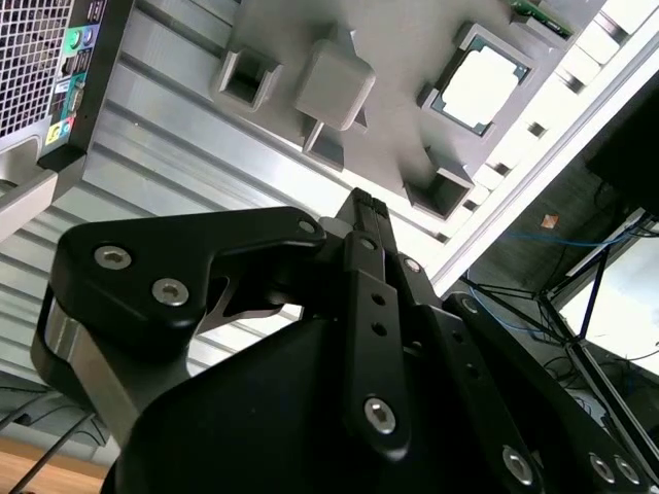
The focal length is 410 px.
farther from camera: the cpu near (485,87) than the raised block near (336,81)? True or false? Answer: true
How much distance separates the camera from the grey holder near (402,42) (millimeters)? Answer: 285 mm
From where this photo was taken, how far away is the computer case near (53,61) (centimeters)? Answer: 24.1 cm
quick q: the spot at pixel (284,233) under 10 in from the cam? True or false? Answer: true
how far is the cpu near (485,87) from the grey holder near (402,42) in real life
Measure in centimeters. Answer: 6.7 cm
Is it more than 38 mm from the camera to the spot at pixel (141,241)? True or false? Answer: true
